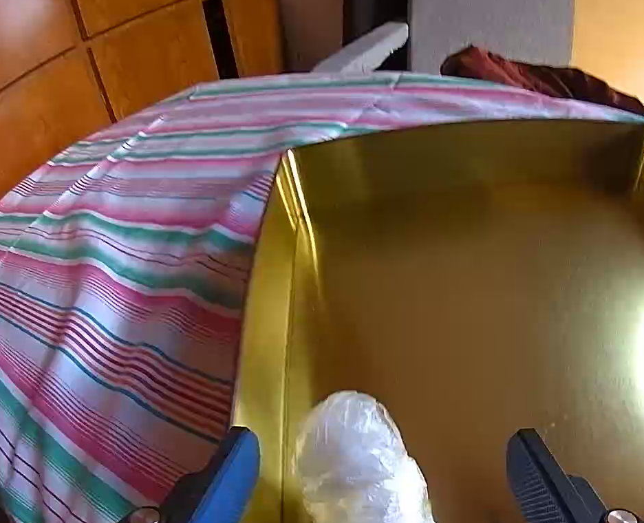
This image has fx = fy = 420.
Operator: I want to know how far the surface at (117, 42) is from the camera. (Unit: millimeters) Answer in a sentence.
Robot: The surface at (117, 42) is at a depth of 752 millimetres.
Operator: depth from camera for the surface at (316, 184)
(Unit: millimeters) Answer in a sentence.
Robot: In this image, the depth of the surface at (316, 184) is roughly 292 millimetres.
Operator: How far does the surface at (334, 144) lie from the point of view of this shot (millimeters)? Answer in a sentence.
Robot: Looking through the camera, the surface at (334, 144) is about 275 millimetres away.
